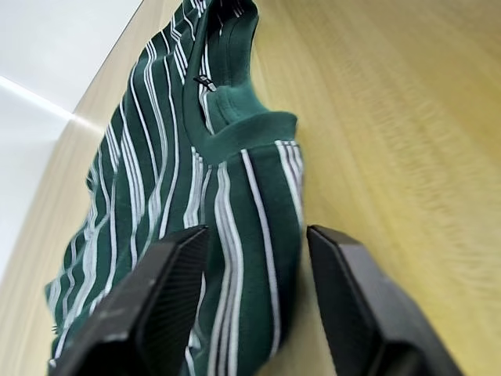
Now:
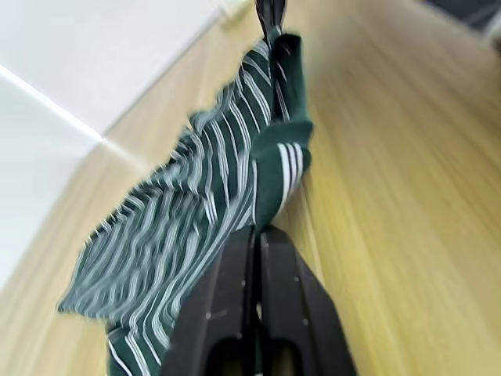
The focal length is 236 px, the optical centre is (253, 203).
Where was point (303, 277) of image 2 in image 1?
on the gripper
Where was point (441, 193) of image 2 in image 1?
out of view
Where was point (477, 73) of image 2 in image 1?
out of view
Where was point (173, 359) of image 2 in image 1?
on the gripper
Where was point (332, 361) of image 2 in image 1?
on the gripper
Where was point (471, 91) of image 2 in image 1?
out of view
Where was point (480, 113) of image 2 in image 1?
out of view
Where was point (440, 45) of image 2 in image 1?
out of view
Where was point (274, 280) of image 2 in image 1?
on the gripper
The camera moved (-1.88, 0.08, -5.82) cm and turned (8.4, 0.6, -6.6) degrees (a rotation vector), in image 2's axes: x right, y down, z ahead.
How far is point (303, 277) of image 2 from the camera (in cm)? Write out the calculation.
In image 1: it moves with the camera, so can't triangulate
Estimated depth ≈ 6.6 cm
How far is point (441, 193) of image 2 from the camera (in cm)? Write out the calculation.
In image 1: out of view, so can't triangulate
Estimated depth ≈ 12.5 cm
